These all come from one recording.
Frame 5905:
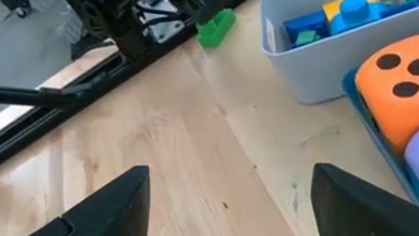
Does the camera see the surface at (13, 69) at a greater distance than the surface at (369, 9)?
Yep
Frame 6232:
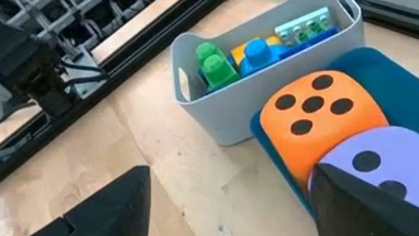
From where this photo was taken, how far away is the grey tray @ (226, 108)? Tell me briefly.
Maybe 0.405 m.
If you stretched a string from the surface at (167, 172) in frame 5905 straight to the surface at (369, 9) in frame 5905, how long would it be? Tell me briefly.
0.278 m
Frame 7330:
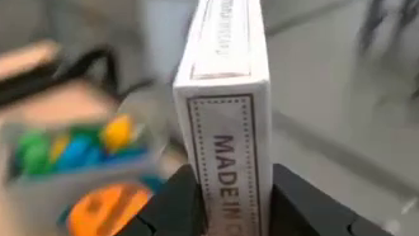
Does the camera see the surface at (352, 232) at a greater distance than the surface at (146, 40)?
Nope
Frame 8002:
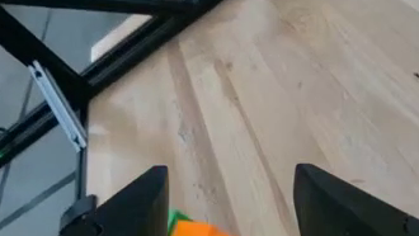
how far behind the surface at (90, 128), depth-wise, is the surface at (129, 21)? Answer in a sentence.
It's 0.143 m farther away.
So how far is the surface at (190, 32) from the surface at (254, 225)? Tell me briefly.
About 0.350 m, straight-line.
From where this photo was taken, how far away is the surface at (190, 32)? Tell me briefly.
0.612 m, roughly.
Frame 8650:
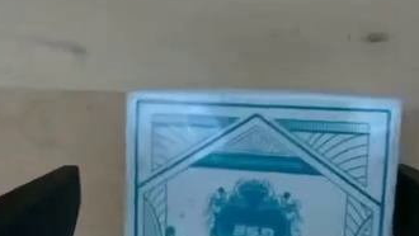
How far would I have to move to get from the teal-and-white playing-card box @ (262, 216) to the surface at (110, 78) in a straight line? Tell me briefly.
Looks like 0.063 m.
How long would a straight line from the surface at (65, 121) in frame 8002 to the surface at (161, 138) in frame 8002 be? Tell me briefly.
Looks like 0.191 m.
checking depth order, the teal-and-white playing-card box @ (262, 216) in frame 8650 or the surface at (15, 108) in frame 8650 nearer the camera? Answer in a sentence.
It's the teal-and-white playing-card box @ (262, 216) in frame 8650.
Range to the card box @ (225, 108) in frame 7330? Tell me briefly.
Maybe 0.080 m.
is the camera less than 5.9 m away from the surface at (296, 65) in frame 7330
Yep
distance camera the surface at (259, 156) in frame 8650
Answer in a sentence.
That's 0.094 m.
